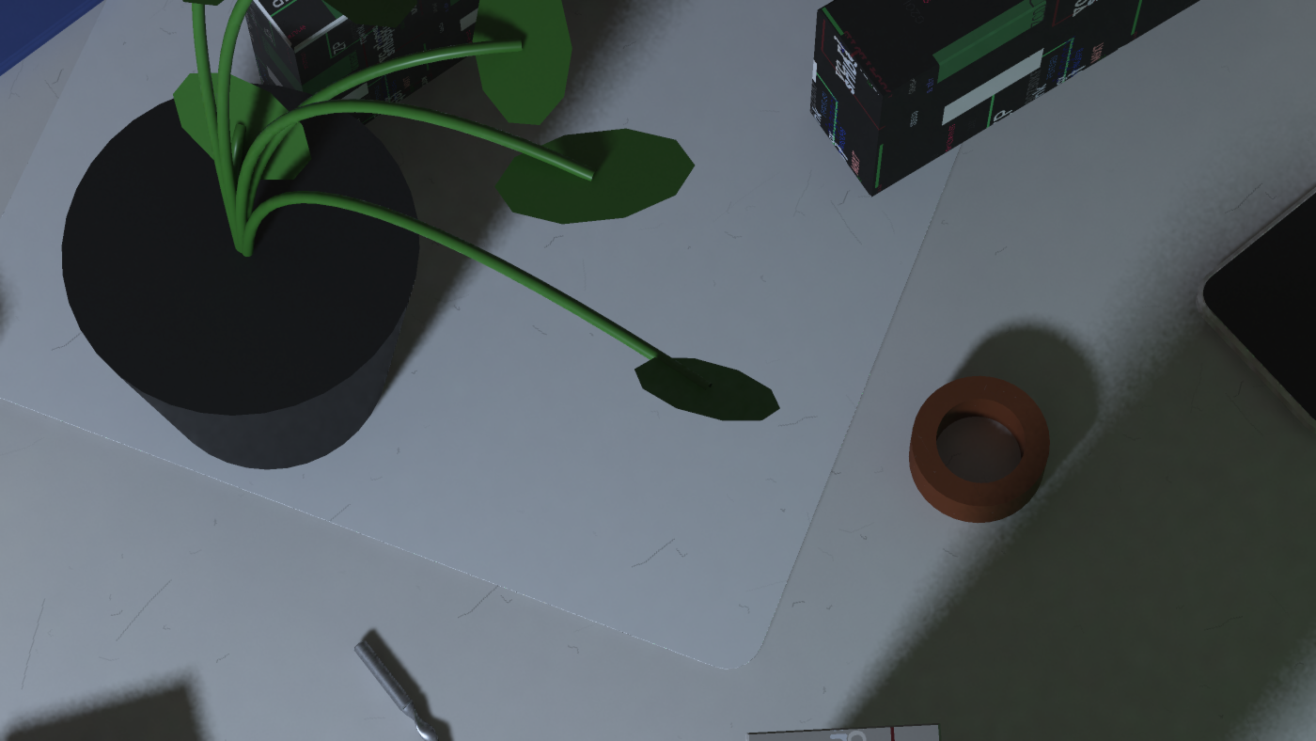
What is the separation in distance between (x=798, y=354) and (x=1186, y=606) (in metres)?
0.168

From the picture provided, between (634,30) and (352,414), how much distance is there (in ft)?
0.656

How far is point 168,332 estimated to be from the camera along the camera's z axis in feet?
4.387

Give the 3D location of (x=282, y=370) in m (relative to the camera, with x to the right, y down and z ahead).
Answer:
(-0.126, 0.000, 1.332)

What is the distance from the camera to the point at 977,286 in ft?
4.788

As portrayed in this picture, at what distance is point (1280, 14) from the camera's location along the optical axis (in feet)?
4.911

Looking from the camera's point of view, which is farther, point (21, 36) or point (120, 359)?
point (21, 36)

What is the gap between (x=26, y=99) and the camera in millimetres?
1488

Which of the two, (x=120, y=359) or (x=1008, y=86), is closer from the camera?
(x=120, y=359)

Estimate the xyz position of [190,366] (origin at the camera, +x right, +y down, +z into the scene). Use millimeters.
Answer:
(-157, -1, 1333)

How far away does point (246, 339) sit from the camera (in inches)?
52.60

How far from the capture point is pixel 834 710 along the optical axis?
1404 mm

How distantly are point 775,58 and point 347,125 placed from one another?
20.1 cm

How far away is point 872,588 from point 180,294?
0.892ft

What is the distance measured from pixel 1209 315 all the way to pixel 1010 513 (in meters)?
0.106

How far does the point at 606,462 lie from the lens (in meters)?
1.436

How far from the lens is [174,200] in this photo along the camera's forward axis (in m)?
1.354

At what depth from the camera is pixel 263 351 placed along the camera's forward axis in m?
1.335

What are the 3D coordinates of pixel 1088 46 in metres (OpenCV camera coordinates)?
(0.160, -0.120, 1.468)

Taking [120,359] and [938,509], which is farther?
[938,509]

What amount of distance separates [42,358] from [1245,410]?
0.440 metres
